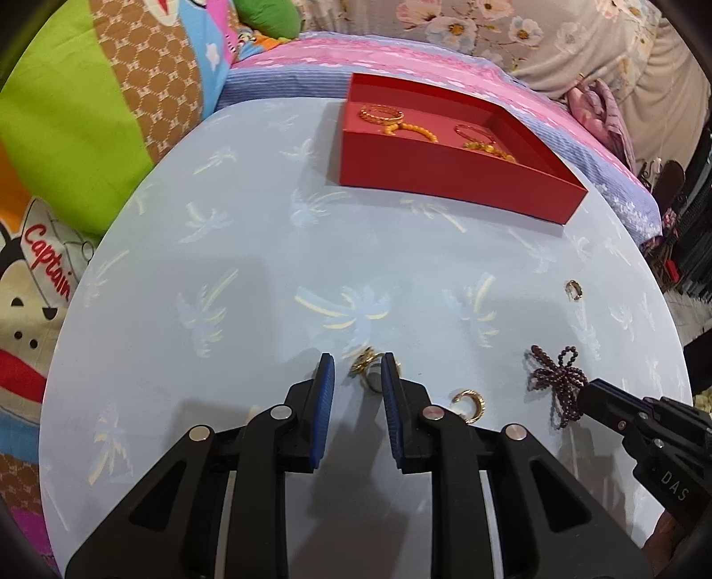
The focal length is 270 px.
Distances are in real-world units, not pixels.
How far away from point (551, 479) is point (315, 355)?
0.113 m

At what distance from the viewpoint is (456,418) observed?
0.073 meters

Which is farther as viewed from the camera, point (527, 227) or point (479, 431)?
point (527, 227)

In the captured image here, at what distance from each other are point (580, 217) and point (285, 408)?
365 mm

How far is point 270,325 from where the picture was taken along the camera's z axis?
0.136 meters

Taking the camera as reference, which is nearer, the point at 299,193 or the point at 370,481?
the point at 370,481

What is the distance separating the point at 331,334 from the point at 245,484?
94 mm

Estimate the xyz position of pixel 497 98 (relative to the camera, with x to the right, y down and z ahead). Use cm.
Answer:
(29.7, -40.1, 41.6)

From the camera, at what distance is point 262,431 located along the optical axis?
2.61 inches

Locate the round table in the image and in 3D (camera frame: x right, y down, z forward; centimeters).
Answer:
[267, 267], at (-5.2, -1.3, 15.6)

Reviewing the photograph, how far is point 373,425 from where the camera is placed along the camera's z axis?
114 mm

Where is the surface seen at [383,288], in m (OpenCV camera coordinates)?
(0.016, 0.000, 0.156)

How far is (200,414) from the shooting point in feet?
0.345

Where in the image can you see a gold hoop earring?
[470, 403]

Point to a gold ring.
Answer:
(365, 363)

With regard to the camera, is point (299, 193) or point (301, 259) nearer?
point (301, 259)

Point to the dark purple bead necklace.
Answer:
[554,377]

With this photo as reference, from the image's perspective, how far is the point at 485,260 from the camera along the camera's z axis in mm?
178

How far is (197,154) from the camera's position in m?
0.225

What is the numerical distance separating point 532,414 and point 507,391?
0.91 inches

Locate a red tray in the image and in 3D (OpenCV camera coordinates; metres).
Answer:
(445, 178), at (0.070, -0.087, 0.195)

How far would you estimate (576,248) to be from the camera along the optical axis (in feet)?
0.680
